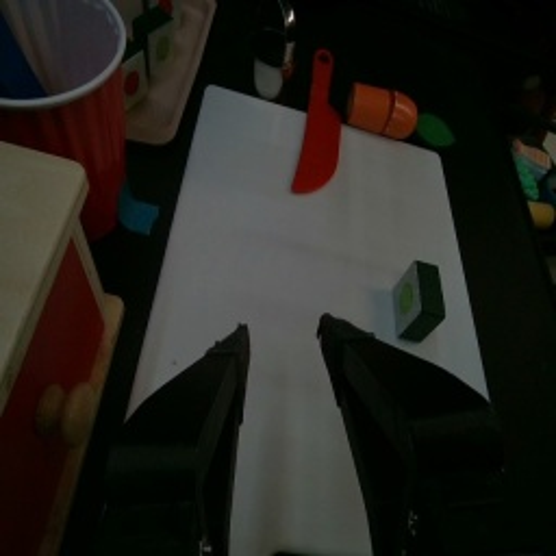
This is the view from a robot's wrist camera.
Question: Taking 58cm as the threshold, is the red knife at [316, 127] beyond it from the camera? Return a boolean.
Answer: false

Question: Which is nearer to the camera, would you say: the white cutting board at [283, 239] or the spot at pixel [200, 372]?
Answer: spot at pixel [200, 372]

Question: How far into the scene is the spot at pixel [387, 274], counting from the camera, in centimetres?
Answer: 29

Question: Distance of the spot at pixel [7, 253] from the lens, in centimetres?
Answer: 13

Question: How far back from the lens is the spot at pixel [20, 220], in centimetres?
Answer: 14

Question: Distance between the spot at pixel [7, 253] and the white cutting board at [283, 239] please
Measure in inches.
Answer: 8

